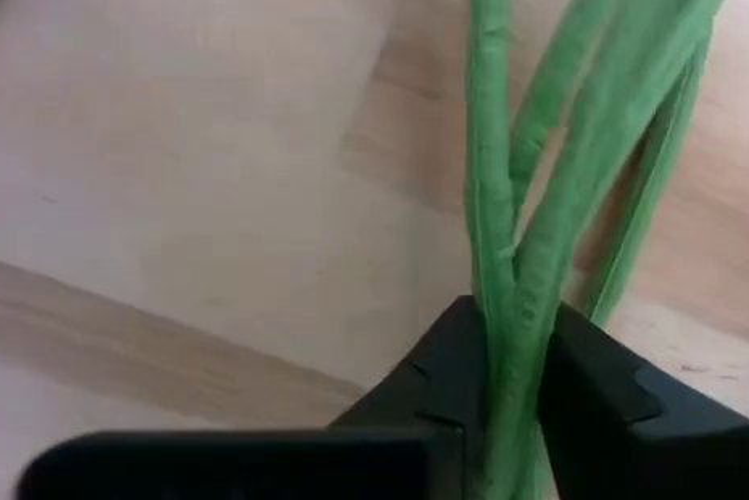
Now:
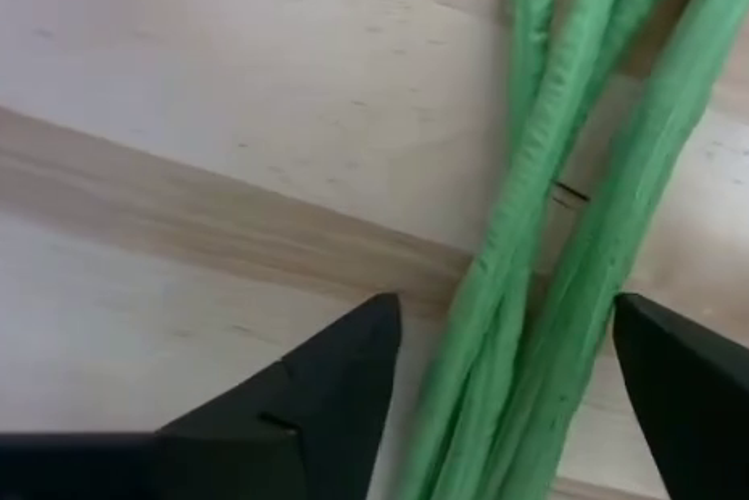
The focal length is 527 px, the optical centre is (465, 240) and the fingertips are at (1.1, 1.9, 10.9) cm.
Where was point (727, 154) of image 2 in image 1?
[636, 325]
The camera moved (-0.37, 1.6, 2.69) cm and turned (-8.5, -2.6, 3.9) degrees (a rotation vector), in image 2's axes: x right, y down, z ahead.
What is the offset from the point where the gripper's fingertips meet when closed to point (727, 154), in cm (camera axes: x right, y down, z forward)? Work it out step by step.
Same point in image 1: (636, 325)
Lens distortion: small
Without the rotation = (636, 325) rotated by (8.5, 2.6, -3.9) degrees = (664, 234)
Parallax in y = 234 - 154 = 80 px
Pixels from centre = 234 - 240 = -6 px
Depth = (focal length * move down - pixels from centre * move ahead) / parallax = (527 * 1.6 - (-6) * 2.69) / 80 = (843.2 - (-16.14)) / 80 = 859.34 / 80 = 10.7 cm
Right of the camera = (x - centre x) * depth / focal length = (727 - 465) * 10.7 / 527 = 5.3 cm
Down from the camera = (y - centre y) * depth / focal length = (154 - 240) * 10.7 / 527 = -1.7 cm
From the fingertips = (right, down, depth) - fingertips = (5.3, -1.7, 10.7) - (1.1, 1.9, 10.9) = (4.2, -3.6, -0.2) cm
Between the fingers? no
